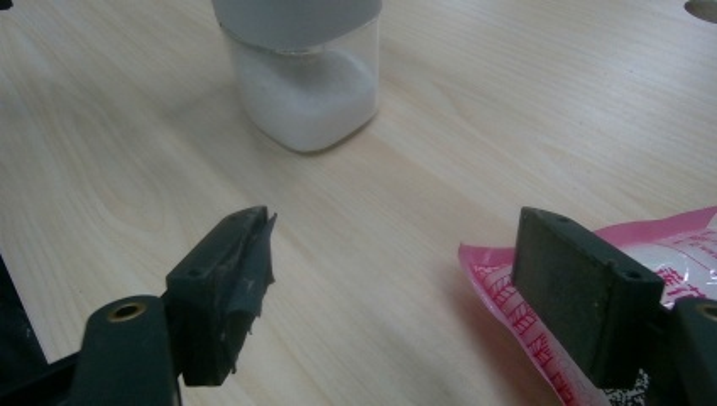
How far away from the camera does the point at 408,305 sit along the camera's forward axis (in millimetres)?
162

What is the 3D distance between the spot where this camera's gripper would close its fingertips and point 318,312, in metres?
0.068

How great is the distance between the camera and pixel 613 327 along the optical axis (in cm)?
6.6

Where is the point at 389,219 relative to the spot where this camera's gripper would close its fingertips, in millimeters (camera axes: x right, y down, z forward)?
(8, 2, 77)

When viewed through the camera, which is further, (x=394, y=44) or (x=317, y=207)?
(x=394, y=44)

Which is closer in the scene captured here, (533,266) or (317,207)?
(533,266)

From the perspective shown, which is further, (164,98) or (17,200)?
(164,98)

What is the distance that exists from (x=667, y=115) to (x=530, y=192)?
124mm

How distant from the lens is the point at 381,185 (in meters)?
0.203

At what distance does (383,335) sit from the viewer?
0.504 ft

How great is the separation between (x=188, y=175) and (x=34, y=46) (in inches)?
8.64

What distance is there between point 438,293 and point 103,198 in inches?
7.24

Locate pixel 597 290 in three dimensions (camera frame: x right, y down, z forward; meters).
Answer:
(0.045, 0.016, 0.069)

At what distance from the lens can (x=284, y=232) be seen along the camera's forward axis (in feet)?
0.607

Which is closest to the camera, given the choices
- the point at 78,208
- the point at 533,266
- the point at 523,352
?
the point at 533,266

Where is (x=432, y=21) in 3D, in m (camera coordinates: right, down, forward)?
(0.064, -0.156, 0.314)

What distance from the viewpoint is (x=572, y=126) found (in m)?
0.232

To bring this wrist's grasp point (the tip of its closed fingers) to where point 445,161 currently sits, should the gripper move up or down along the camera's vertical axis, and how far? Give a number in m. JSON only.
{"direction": "up", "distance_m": 0.031}

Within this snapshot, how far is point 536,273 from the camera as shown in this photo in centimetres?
8.8

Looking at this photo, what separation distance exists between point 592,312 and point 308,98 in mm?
162

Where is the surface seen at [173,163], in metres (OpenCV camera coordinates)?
(-0.108, -0.023, 0.215)

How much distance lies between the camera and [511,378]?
0.469 ft

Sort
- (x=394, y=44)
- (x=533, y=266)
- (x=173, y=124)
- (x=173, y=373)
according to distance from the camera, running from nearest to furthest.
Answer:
(x=173, y=373) → (x=533, y=266) → (x=173, y=124) → (x=394, y=44)

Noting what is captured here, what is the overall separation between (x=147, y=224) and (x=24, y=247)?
0.193 feet

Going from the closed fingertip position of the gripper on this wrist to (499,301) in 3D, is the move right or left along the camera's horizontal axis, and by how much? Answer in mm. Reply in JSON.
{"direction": "right", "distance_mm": 46}

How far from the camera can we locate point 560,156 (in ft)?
0.707

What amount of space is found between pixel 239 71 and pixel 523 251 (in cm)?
17.2
